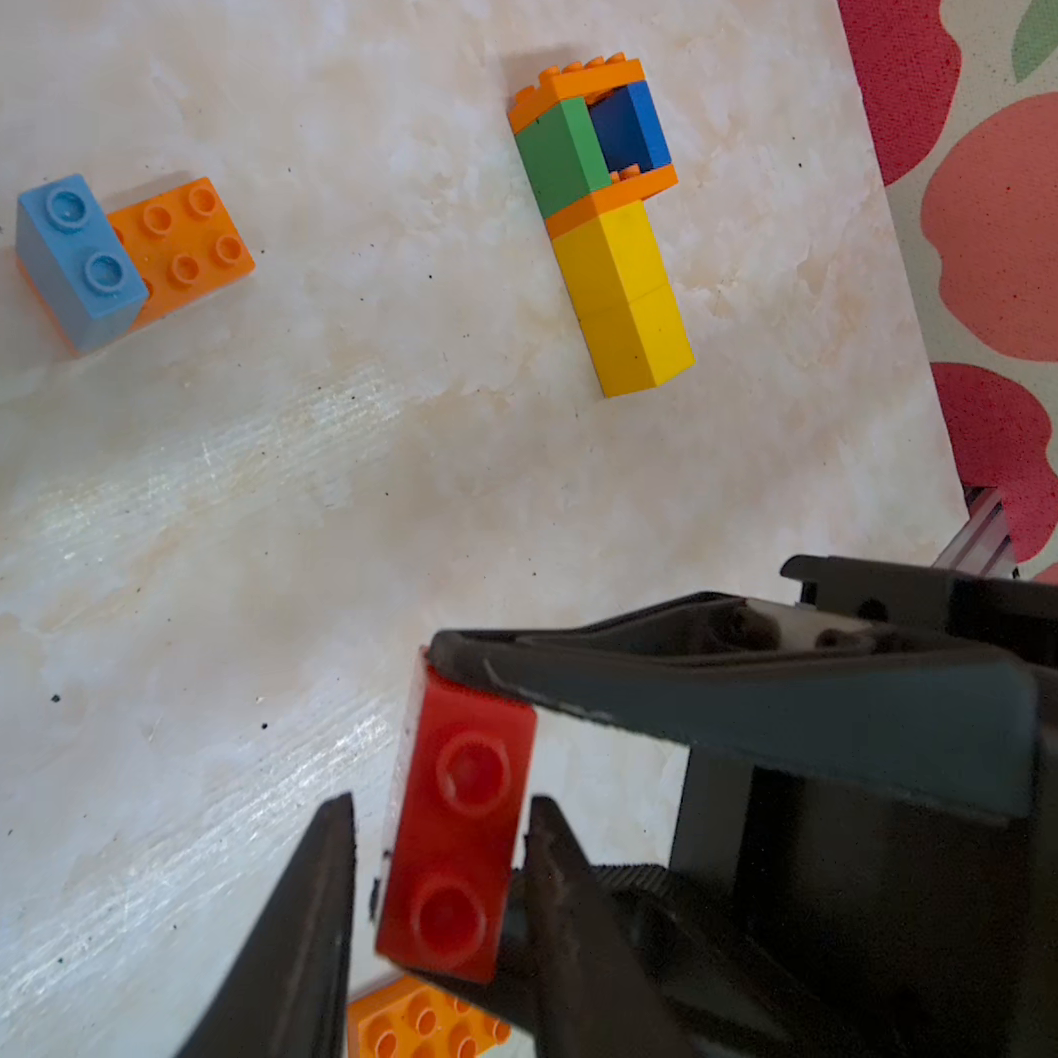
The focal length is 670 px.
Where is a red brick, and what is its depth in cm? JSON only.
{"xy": [459, 847], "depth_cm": 8.4}
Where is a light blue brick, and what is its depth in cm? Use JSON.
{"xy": [80, 260], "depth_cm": 16.6}
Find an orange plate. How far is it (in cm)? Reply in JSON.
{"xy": [184, 245], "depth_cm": 21.7}
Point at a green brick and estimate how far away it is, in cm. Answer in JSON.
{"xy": [563, 156], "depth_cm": 29.9}
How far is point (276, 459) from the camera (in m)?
0.238
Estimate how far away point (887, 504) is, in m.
0.480
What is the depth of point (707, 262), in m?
0.389
